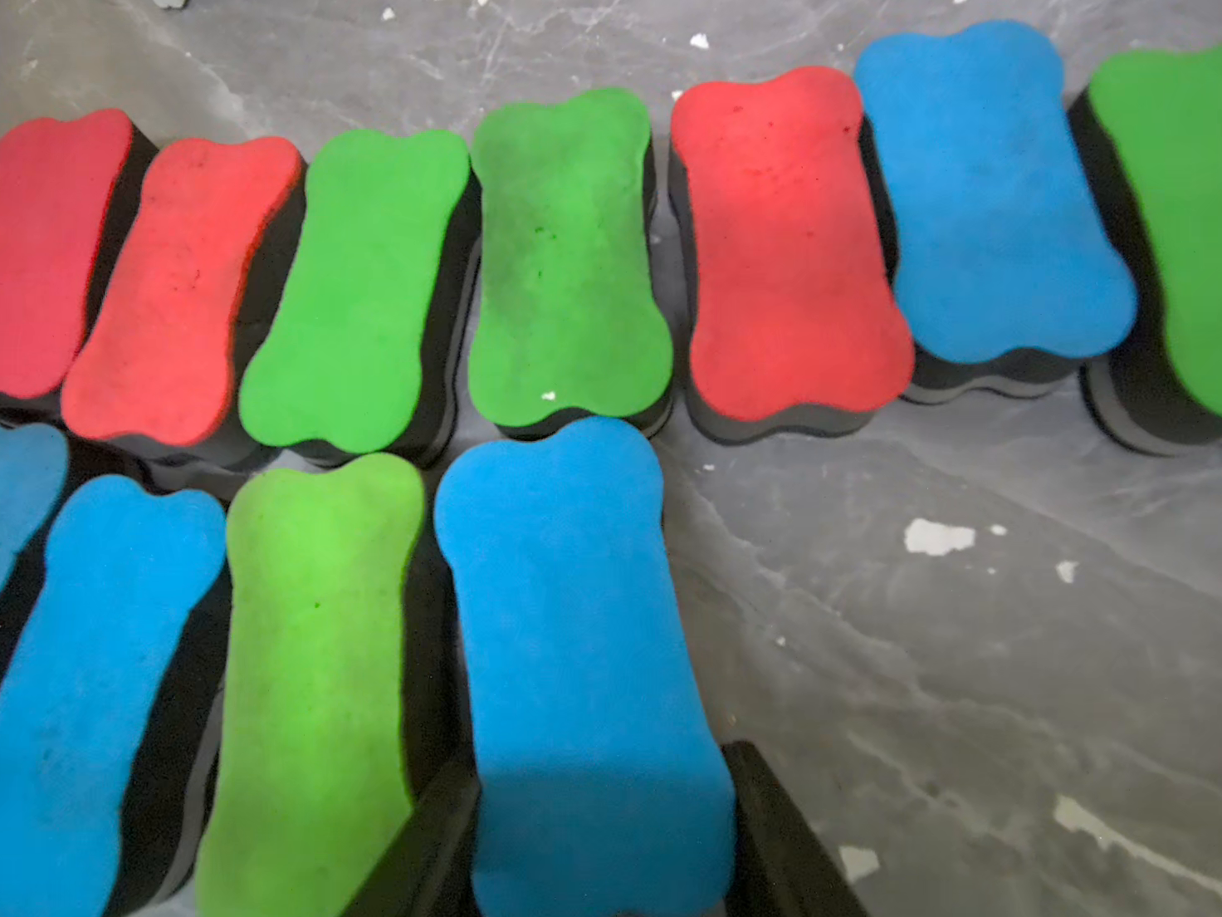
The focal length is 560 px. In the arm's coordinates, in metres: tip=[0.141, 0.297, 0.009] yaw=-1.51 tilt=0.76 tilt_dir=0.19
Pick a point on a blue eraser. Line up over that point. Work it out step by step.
Blue eraser: at (576, 624)
Spot straight below the gripper: (600, 772)
Gap right in the image ≈ -0.002 m
Gap up in the image ≈ 0.023 m
Image right, in the arm's axes = (cos(yaw), sin(yaw)) = (cos(-1.51), sin(-1.51)) = (0.061, -0.998)
Image up, in the arm's axes = (-sin(yaw), cos(yaw)) = (0.998, 0.061)
Move = gap right × image right + gap up × image up = -0.002 × (0.061, -0.998) + 0.023 × (0.998, 0.061) = (0.023, 0.003) m
Goal = tip + move = (0.141, 0.297) + (0.023, 0.003) = (0.164, 0.300) m
Length of the move = √(0.023² + 0.003²) = 0.023 m
Lined up before moving (within 0.02 m)? 0.023 ≥ 0.02, so no
